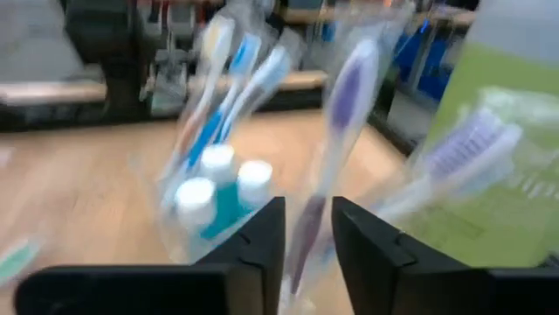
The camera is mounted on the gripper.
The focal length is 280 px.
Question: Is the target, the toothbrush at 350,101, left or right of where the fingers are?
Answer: Right

